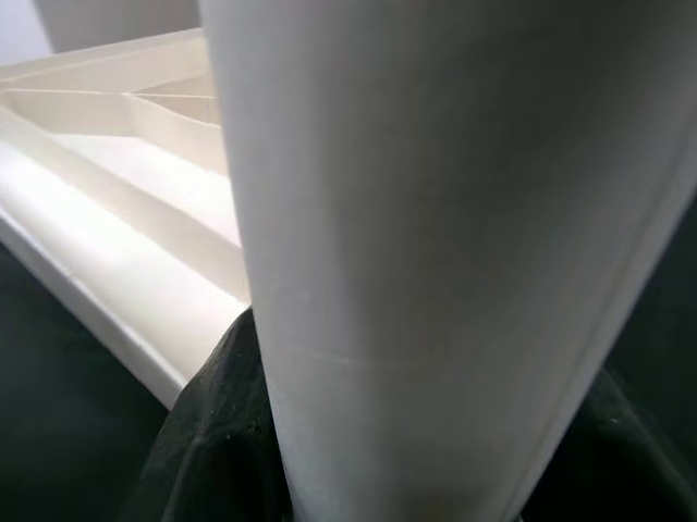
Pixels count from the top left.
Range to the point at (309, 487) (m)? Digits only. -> 0.060
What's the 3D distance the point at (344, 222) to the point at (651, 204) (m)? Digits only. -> 0.068
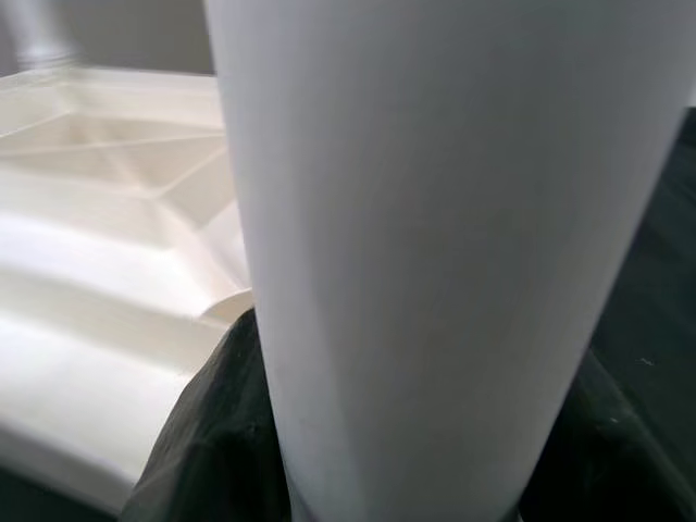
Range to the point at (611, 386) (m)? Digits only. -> 0.060
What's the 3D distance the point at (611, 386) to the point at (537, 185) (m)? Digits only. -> 0.034
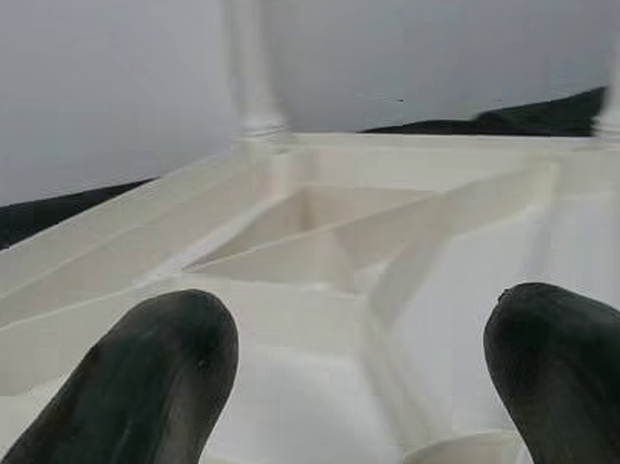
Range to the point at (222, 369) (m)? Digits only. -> 0.091
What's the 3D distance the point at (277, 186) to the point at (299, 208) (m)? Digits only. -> 0.032
